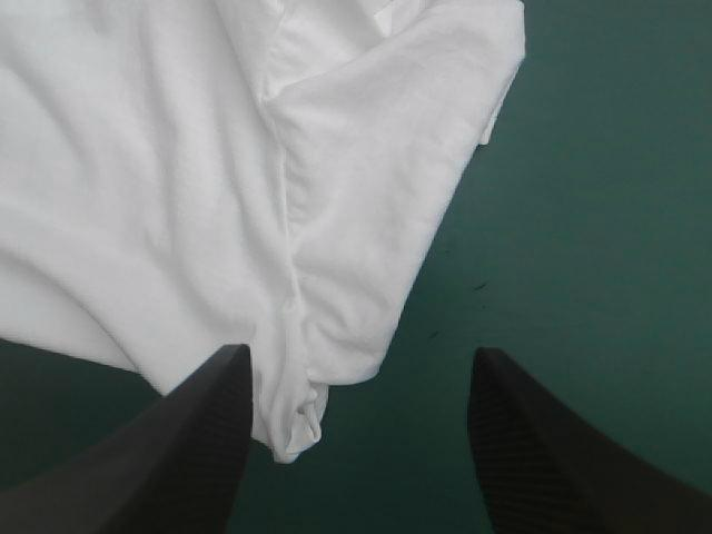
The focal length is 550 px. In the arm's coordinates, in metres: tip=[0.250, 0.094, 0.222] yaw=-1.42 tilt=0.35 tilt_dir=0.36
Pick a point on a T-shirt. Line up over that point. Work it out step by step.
T-shirt: pixel (230, 171)
Spot straight below the gripper: (376, 311)
Gap right in the picture ≈ -0.070 m
Gap up in the picture ≈ 0.061 m
Picture right, in the arm's axes = (cos(yaw), sin(yaw)) = (cos(-1.42), sin(-1.42)) = (0.150, -0.989)
Picture up, in the arm's axes = (-sin(yaw), cos(yaw)) = (0.989, 0.150)
Move = gap right × picture right + gap up × picture up = -0.070 × (0.150, -0.989) + 0.061 × (0.989, 0.150) = (0.050, 0.078) m
Target = tip + move = (0.250, 0.094) + (0.050, 0.078) = (0.300, 0.172) m
Length of the move = √(0.050² + 0.078²) = 0.093 m
Lined up before moving (within 0.02 m)? 0.093 ≥ 0.02, so no
